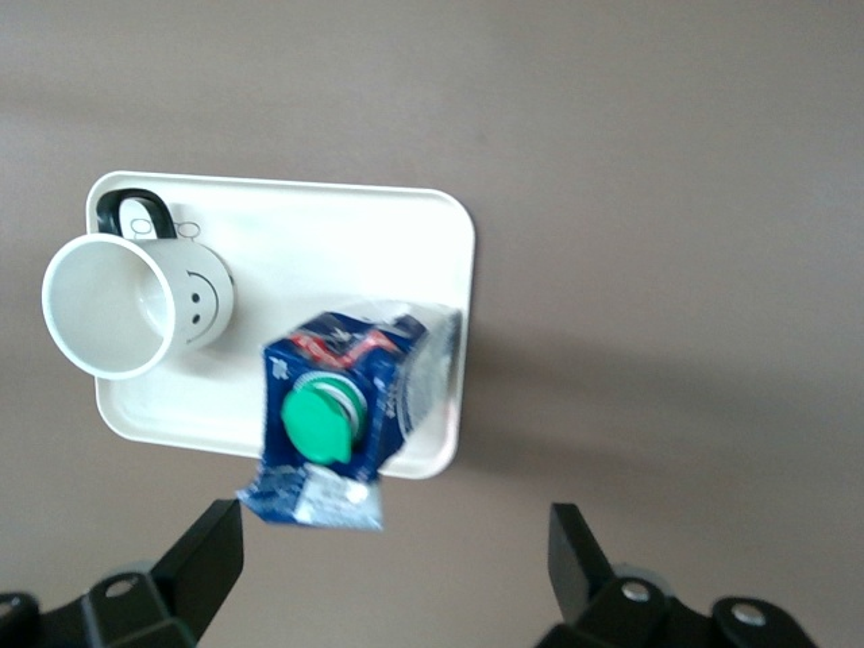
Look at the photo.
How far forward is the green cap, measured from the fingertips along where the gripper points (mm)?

About 54 millimetres.

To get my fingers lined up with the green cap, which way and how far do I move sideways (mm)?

Roughly 34 millimetres left.

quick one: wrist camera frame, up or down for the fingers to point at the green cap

In the picture, up.

